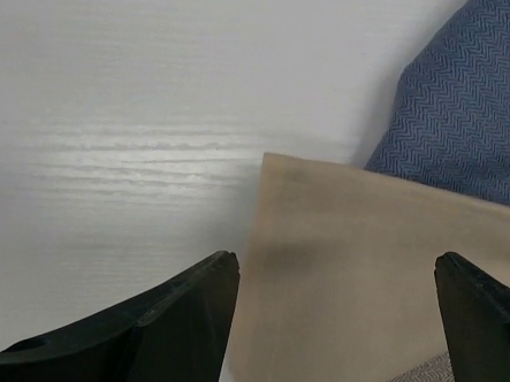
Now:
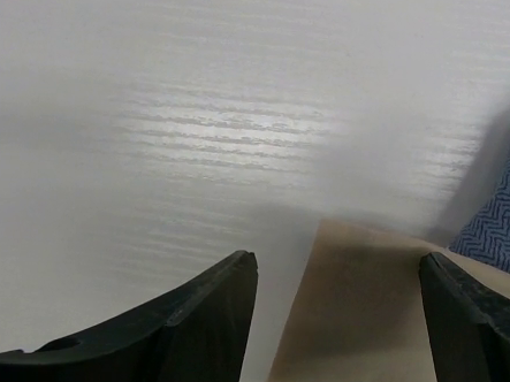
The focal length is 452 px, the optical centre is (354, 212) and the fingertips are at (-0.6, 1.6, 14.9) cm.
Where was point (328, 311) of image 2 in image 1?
[278, 226]
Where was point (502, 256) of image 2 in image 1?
[399, 168]
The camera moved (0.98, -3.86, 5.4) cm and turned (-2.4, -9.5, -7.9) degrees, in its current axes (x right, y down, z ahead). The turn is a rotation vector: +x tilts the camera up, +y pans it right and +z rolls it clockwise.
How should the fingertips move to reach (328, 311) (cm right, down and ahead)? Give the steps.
Match in image 1: (278, 226)
Lens distortion: small
Without the rotation = (278, 226) rotated by (2.4, 9.5, 7.9) degrees = (354, 202)
Parallax in y = 202 - 311 = -109 px
Pixels from centre = 202 - 212 = -10 px
Depth = (focal length * move down - pixels from centre * move ahead) / parallax = (452 * (-3.86) - (-10) * 5.4) / (-109) = (-1744.72 - (-54)) / (-109) = -1690.72 / (-109) = 15.5 cm
Right of the camera = (x - centre x) * depth / focal length = (328 - 354) * 15.5 / 452 = -0.9 cm
Down from the camera = (y - centre y) * depth / focal length = (311 - 212) * 15.5 / 452 = 3.4 cm
From the fingertips = (right, down, depth) - fingertips = (-0.9, 3.4, 15.5) - (-0.6, 1.6, 14.9) = (-0.3, 1.8, 0.6) cm
Would the fingertips close on that exact spot? maybe
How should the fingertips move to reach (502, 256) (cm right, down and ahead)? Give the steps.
Match in image 1: (399, 168)
Lens distortion: small
Without the rotation = (399, 168) rotated by (2.4, 9.5, 7.9) degrees = (484, 159)
Parallax in y = 159 - 256 = -97 px
Pixels from centre = 159 - 212 = -53 px
Depth = (focal length * move down - pixels from centre * move ahead) / parallax = (452 * (-3.86) - (-53) * 5.4) / (-97) = (-1744.72 - (-286.2)) / (-97) = -1458.52 / (-97) = 15.0 cm
Right of the camera = (x - centre x) * depth / focal length = (502 - 354) * 15.0 / 452 = 4.9 cm
Down from the camera = (y - centre y) * depth / focal length = (256 - 212) * 15.0 / 452 = 1.5 cm
From the fingertips = (right, down, depth) - fingertips = (4.9, 1.5, 15.0) - (-0.6, 1.6, 14.9) = (5.5, -0.1, 0.1) cm
Would the fingertips close on that exact spot? no
